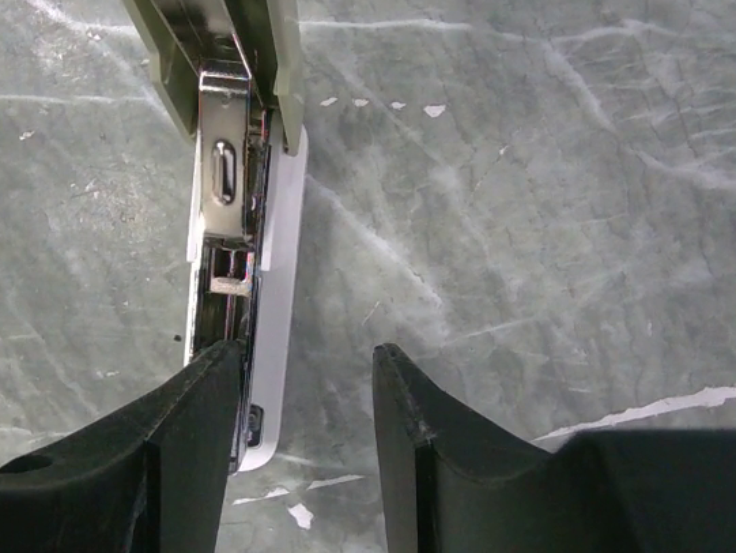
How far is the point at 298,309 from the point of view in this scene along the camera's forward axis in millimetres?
176

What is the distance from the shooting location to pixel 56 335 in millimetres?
176

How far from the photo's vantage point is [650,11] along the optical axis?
0.166 m

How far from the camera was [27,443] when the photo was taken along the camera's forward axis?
7.10 inches

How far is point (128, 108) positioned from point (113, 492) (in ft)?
0.451

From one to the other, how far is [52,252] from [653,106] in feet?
0.590

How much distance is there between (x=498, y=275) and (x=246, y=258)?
0.074m

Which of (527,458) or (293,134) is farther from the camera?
(293,134)

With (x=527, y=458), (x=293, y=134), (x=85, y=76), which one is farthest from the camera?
(x=85, y=76)

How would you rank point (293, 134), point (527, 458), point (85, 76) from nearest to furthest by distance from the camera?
point (527, 458)
point (293, 134)
point (85, 76)

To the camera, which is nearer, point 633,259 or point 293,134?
point 293,134

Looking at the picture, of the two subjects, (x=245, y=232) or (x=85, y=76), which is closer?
(x=245, y=232)

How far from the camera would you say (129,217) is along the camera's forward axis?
17.2 cm

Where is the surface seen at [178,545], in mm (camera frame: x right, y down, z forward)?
(-28, 40, 85)

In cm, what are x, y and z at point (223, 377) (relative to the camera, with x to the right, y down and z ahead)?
(-3.0, 2.1, 12.2)

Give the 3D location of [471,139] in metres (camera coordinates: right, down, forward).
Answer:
(0.029, -0.039, 0.170)

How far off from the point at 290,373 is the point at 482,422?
96mm

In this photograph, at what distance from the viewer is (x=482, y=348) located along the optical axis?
17.7 centimetres

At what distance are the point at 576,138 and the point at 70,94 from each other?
0.147 m

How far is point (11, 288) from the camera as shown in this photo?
6.87 inches

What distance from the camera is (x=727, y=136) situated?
0.558ft

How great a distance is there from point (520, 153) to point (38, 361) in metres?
0.158

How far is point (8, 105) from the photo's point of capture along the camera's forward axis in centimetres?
16.8
